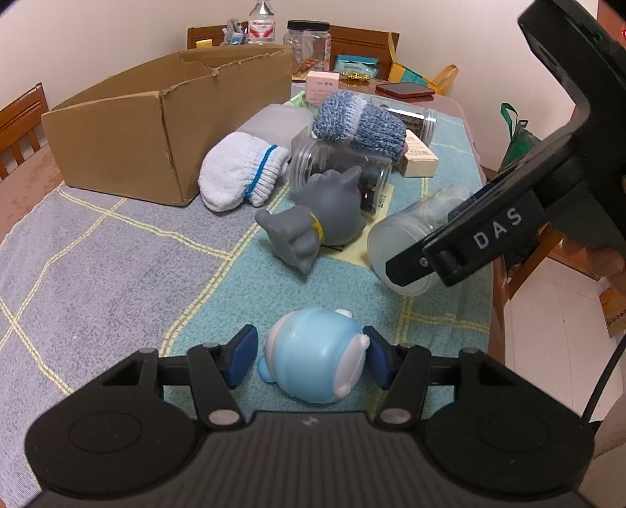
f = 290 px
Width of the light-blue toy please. 4.6 cm
